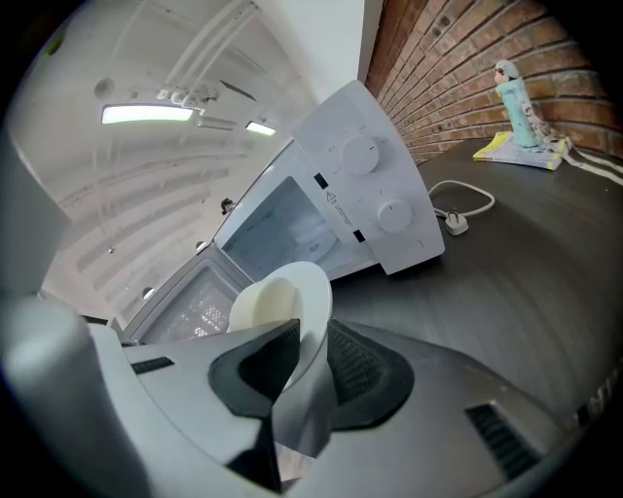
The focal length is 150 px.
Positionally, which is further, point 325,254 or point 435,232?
point 325,254

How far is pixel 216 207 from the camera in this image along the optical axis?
4.54 meters

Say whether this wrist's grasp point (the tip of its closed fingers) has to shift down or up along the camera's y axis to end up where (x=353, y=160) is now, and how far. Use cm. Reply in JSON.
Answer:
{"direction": "up", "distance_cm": 13.7}

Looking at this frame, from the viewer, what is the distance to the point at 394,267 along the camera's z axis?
20.7 centimetres

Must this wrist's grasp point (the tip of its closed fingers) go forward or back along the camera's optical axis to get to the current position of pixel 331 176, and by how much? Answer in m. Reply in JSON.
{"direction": "forward", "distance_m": 0.052}

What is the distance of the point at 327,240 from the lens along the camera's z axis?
1.336ft

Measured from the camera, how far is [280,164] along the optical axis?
0.20 meters

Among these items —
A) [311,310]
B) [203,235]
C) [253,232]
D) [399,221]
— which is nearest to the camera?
[311,310]

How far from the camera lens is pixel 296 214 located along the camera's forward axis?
0.55 meters

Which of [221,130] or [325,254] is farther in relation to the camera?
[221,130]

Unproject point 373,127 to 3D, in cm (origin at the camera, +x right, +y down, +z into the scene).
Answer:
(5.9, -11.6, 11.4)

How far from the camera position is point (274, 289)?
13.9cm

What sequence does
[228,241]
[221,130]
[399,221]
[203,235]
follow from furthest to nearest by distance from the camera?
[203,235] → [221,130] → [228,241] → [399,221]

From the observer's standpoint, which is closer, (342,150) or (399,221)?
(342,150)

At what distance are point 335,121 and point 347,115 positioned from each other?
13 millimetres

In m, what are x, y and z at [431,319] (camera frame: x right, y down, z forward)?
(0.141, 0.087, 0.135)

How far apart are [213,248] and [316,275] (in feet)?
1.10

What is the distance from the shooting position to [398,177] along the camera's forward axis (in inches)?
5.33

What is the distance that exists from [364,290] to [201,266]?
0.37m

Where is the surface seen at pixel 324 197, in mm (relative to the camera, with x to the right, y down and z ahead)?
(17, -72, 209)

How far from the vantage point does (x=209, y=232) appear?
14.593ft

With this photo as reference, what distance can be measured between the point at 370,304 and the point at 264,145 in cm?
537.0

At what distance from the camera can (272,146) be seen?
406.2 cm

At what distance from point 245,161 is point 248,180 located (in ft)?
2.17

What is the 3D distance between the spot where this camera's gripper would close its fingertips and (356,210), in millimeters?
134

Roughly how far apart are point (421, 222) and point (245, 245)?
42.6 centimetres

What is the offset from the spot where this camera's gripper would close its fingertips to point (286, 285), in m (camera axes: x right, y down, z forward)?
(-0.019, -0.015, 0.034)
